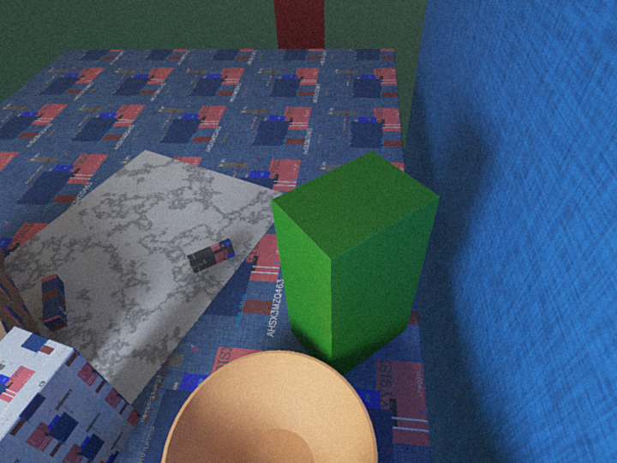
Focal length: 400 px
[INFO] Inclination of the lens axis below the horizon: 46°
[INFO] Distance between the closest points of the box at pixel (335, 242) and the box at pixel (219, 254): 14.0 cm
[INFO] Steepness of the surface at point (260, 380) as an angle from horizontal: 52°
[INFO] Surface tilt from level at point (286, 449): 0°
